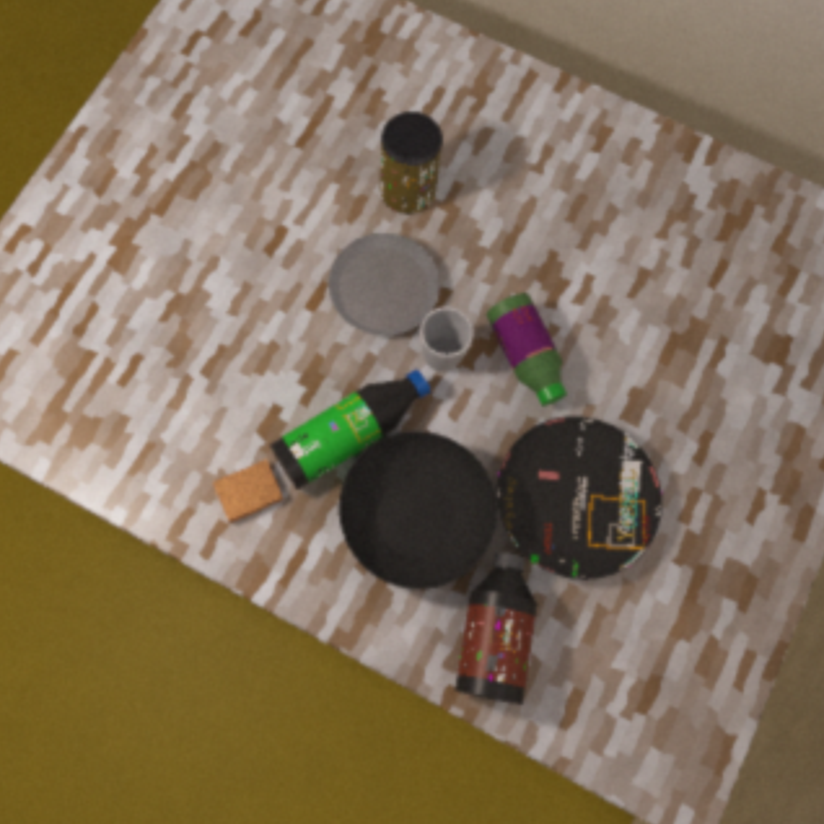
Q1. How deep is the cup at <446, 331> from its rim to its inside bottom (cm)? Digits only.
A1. 7

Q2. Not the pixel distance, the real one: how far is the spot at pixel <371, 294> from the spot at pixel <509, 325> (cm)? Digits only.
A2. 16

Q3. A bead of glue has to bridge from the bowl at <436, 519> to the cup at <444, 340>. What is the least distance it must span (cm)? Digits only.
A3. 8

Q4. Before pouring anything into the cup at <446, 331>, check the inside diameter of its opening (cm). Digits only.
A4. 5

